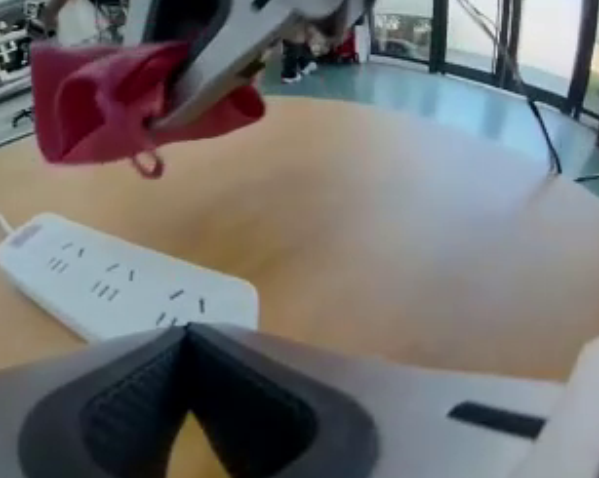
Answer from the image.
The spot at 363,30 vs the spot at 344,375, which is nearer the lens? the spot at 344,375
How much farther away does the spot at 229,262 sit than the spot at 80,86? 12.6 cm
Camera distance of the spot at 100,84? 9.5 cm
